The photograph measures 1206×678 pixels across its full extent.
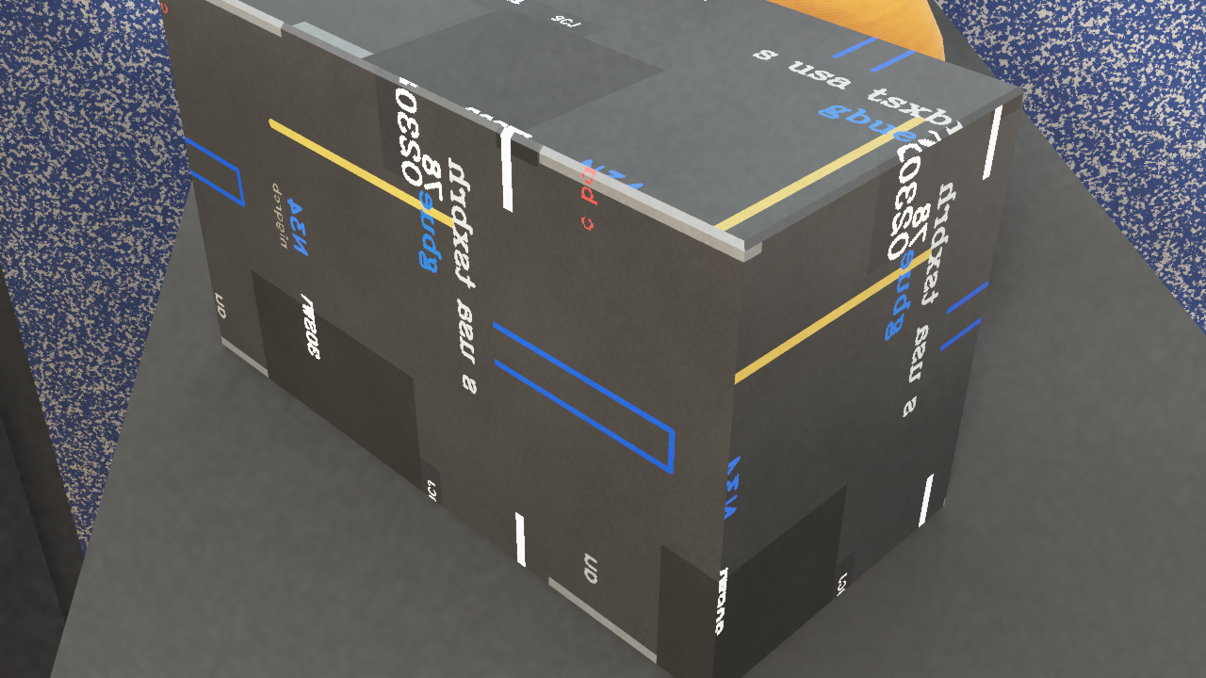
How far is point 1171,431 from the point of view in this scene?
0.261 metres

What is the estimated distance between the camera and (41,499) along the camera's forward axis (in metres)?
0.345

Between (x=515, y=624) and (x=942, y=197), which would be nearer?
(x=942, y=197)

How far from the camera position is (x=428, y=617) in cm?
22.1

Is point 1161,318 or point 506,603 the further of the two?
point 1161,318

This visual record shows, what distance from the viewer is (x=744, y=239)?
16.2 cm

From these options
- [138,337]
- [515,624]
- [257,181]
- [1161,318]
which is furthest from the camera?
[138,337]

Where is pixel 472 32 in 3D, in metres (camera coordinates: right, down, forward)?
(-0.020, -0.047, 0.212)

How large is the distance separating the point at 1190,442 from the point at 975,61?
17.4cm

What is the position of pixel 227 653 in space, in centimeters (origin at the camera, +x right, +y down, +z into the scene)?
(-5.8, 4.9, 21.4)

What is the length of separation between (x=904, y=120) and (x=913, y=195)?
0.011 metres

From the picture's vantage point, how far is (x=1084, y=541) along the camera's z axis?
9.30 inches

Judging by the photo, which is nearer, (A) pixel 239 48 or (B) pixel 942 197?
(B) pixel 942 197

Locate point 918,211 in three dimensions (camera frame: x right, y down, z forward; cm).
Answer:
(4.3, -1.7, 18.9)

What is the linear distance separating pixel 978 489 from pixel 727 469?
0.085 meters

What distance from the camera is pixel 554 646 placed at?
21.6 cm

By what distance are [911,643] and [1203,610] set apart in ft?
0.161

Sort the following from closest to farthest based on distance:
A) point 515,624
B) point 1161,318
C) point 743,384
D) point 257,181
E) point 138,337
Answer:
1. point 743,384
2. point 515,624
3. point 257,181
4. point 1161,318
5. point 138,337

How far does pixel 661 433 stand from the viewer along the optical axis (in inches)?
7.36

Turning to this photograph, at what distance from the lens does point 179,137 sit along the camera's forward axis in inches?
31.19

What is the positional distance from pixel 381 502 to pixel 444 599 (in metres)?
0.027

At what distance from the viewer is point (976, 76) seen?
7.86 inches

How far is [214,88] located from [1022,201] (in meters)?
0.193
